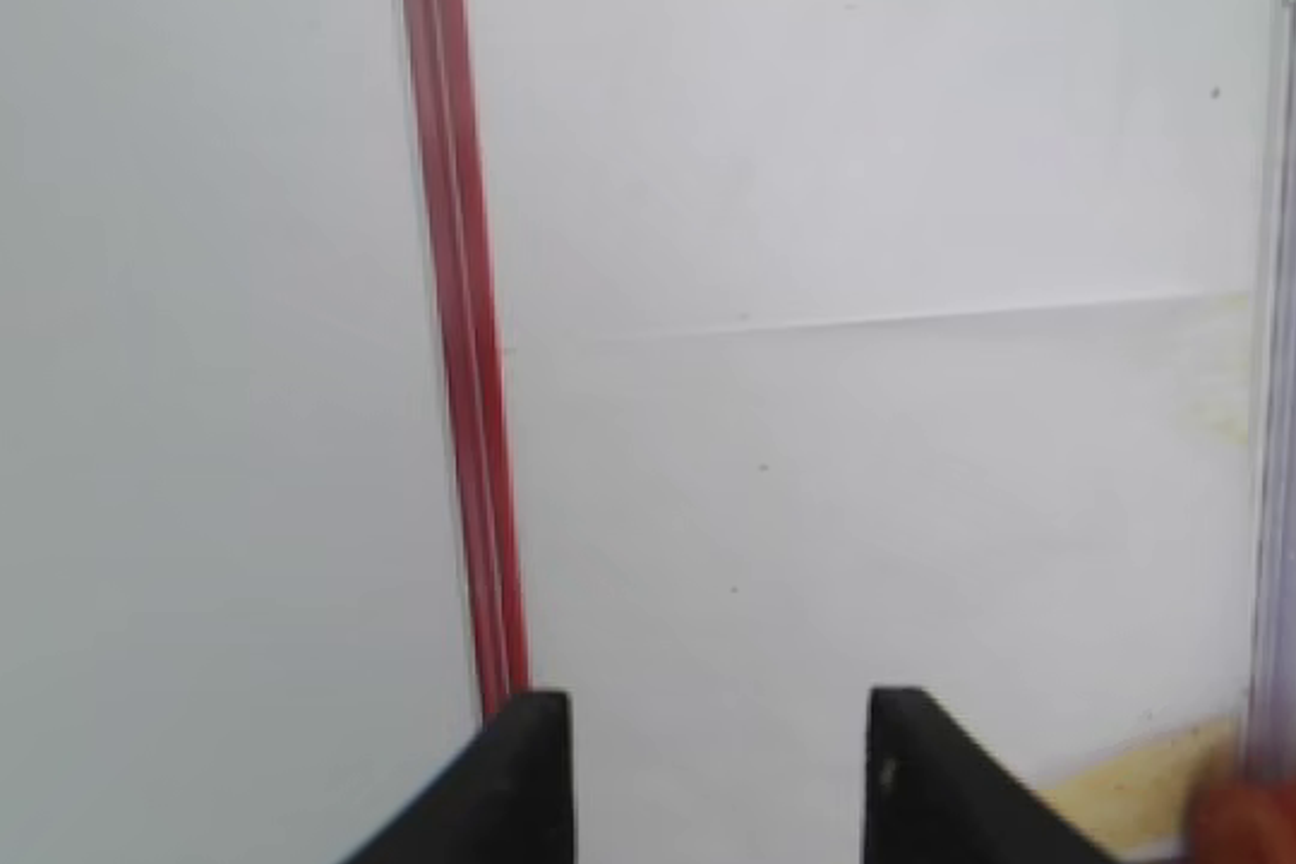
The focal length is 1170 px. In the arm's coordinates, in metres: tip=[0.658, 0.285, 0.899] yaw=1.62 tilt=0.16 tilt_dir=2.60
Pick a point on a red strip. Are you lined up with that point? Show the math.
Red strip: pixel (474, 346)
Where the gripper would land: (660, 498)
Gap right in the picture ≈ -0.036 m
Gap up in the picture ≈ 0.031 m
Picture right, in the arm's axes = (cos(yaw), sin(yaw)) = (cos(1.62), sin(1.62)) = (-0.049, 0.999)
Picture up, in the arm's axes = (-sin(yaw), cos(yaw)) = (-0.999, -0.049)
Move = gap right × picture right + gap up × picture up = -0.036 × (-0.049, 0.999) + 0.031 × (-0.999, -0.049) = (-0.029, -0.037) m
New position = tip + move = (0.658, 0.285) + (-0.029, -0.037) = (0.629, 0.248) m
Distance to move = √((-0.029)² + (-0.037)²) = 0.047 m
Lined up (within 0.02 m)? 0.047 ≥ 0.02, so no
